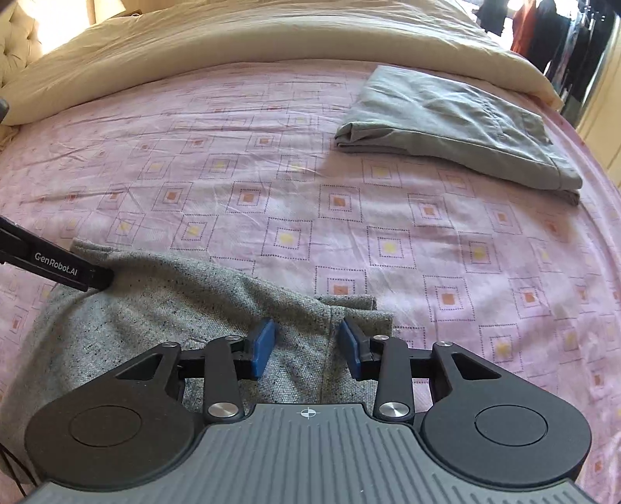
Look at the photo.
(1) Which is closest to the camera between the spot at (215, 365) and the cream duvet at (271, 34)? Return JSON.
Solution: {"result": "spot at (215, 365)"}
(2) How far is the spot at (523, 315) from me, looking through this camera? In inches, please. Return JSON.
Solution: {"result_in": 7.1}
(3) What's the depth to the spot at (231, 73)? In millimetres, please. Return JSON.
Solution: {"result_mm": 441}
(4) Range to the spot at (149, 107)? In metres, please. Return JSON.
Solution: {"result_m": 0.393}
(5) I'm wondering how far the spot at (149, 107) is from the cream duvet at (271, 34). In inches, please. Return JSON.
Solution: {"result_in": 10.7}
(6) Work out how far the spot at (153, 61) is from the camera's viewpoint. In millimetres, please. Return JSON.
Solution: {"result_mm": 448}
